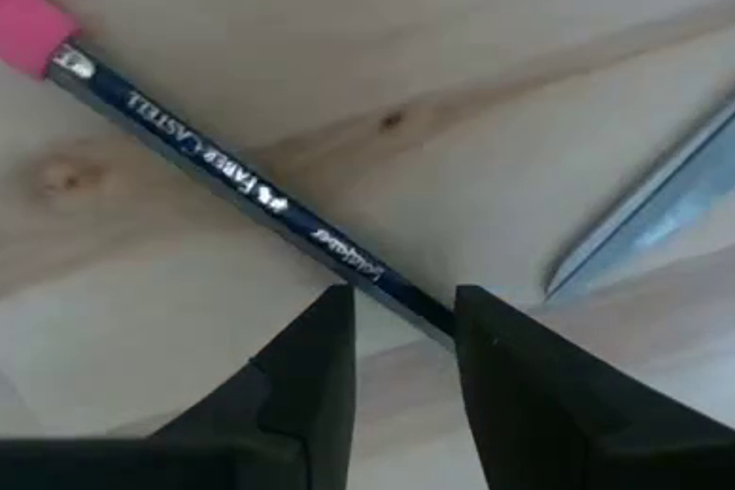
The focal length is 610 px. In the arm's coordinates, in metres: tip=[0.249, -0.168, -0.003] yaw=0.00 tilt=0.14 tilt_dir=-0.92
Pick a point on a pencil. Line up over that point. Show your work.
Pencil: pixel (197, 156)
Where the gripper would land: (403, 296)
Gap right in the image ≈ -0.035 m
Gap up in the image ≈ 0.029 m
Image right, in the arm's axes = (cos(yaw), sin(yaw)) = (cos(0.00), sin(0.00)) = (1.000, 0.000)
Image up, in the arm's axes = (-sin(yaw), cos(yaw)) = (0.000, 1.000)
Move = gap right × image right + gap up × image up = -0.035 × (1.000, 0.000) + 0.029 × (0.000, 1.000) = (-0.035, 0.029) m
Target = tip + move = (0.249, -0.168) + (-0.035, 0.029) = (0.214, -0.139) m
Distance to move = √((-0.035)² + 0.029²) = 0.045 m
Lined up already (within 0.02 m)? 0.045 ≥ 0.02, so no
